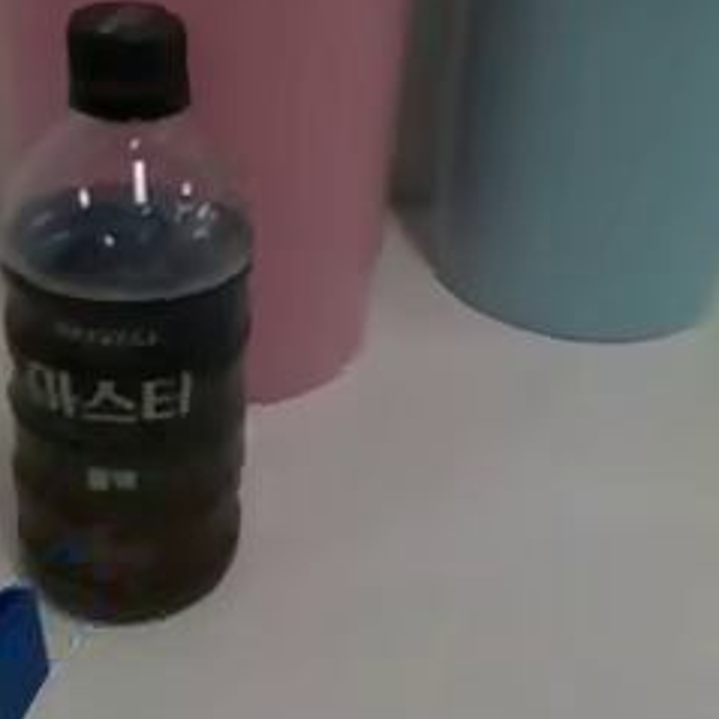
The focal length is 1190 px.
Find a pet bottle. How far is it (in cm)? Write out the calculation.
Pixel: (127, 350)
Edges: (4, 315), (251, 315)
Apparent span = 251 - 4 = 247 px
Actual span ≈ 6.6 cm
Depth = focal length × actual span / apparent span = 1190 × 6.6 / 247 = 31.8 cm
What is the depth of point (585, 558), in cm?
42.1
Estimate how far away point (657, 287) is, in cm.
55.3
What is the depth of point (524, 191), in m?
0.533
